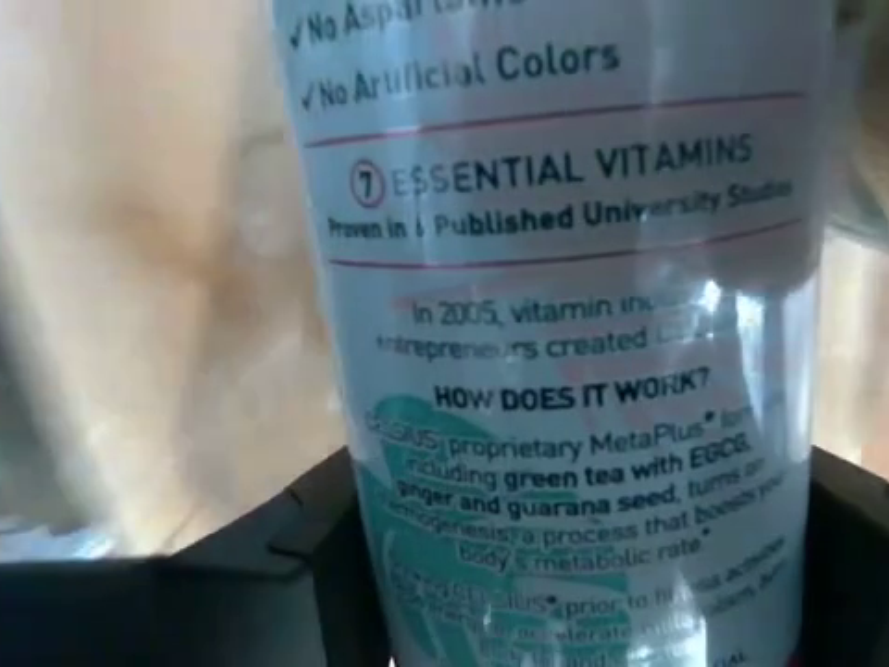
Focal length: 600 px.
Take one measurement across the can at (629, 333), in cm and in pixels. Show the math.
Real span: about 5.4 cm
Edges: (332, 333), (813, 333)
Span in the image = 813 - 332 = 481 px
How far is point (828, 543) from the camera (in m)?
0.071
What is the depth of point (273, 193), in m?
0.121
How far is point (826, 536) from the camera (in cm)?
7.1
